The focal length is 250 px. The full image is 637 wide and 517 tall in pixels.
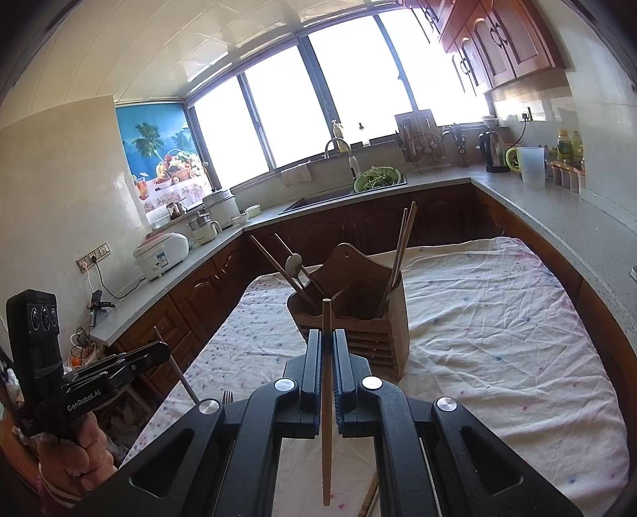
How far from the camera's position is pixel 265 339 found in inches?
19.88

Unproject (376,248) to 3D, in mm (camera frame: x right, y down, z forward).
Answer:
(301, -142, 1384)

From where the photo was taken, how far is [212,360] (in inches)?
18.95

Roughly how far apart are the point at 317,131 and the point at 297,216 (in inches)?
36.94

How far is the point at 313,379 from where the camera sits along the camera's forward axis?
83 millimetres

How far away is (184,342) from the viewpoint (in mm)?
1053

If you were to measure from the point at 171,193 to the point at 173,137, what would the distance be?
0.609 m

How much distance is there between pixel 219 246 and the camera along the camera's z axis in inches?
53.76

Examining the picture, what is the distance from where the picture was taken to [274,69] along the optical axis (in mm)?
1579

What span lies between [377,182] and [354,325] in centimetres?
132.0

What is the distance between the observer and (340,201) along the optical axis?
1303 millimetres

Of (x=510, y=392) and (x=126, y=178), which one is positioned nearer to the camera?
(x=510, y=392)

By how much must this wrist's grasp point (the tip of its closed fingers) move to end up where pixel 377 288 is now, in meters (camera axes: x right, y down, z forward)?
(0.071, -0.016, 0.194)

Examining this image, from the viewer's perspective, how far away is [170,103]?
1.638 meters

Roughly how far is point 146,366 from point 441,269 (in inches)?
22.04

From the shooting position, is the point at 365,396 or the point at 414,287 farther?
the point at 414,287

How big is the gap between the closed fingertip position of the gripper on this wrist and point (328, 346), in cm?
0.9

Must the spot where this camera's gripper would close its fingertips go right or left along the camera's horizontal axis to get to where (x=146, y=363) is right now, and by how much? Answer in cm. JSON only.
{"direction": "left", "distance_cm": 14.8}

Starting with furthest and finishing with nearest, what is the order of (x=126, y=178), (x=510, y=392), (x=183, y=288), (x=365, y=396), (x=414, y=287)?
1. (x=126, y=178)
2. (x=183, y=288)
3. (x=414, y=287)
4. (x=510, y=392)
5. (x=365, y=396)

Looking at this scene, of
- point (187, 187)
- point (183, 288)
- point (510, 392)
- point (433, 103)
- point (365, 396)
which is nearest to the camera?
point (365, 396)

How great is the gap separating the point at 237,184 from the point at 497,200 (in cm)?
220.7

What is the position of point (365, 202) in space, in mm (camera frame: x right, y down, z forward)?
(227, -379, 1271)

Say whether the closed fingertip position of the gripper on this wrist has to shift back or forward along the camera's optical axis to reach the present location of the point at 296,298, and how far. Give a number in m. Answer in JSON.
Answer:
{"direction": "forward", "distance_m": 0.221}

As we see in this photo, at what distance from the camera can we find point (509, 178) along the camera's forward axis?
0.833 meters

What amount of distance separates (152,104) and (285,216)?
183.1cm

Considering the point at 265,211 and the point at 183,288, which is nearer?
the point at 183,288

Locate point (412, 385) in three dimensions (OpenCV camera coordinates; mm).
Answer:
(124, 157, 302)
